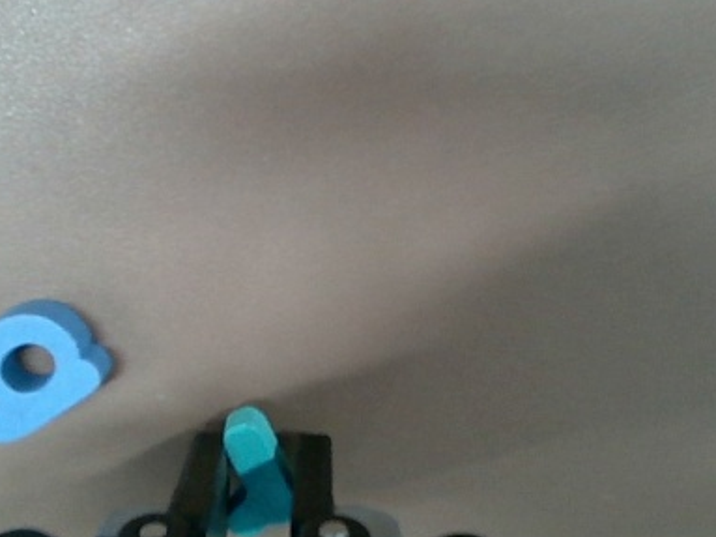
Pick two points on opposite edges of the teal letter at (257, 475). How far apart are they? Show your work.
Actual span: about 2.6 cm
Endpoints: (254, 406), (261, 531)
Span in the image = sqrt((261 - 254)^2 + (531 - 406)^2) = 125 px
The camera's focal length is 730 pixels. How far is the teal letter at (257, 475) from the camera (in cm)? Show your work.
Depth = focal length * actual span / span in the image = 730 * 2.6 / 125 = 15.2 cm
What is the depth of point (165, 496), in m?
0.165
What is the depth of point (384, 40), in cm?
14.5
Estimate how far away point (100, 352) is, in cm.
15.4
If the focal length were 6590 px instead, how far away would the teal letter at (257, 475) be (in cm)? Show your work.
Depth = focal length * actual span / span in the image = 6590 * 2.6 / 125 = 137.1 cm
